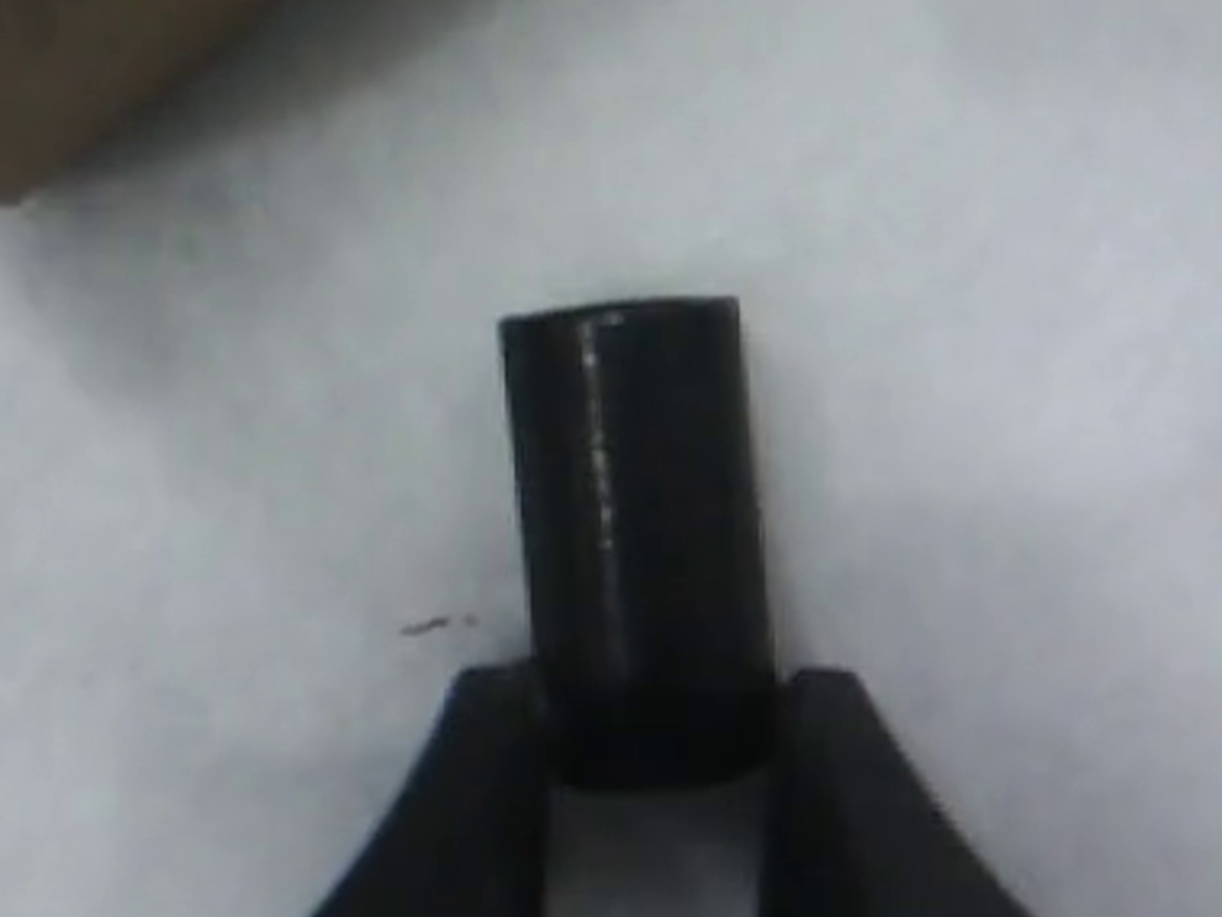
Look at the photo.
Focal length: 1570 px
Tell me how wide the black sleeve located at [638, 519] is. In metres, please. Approximately 0.018 metres.
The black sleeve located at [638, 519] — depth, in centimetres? Approximately 11.0 centimetres.
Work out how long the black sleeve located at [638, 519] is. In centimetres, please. Approximately 3.4 centimetres.
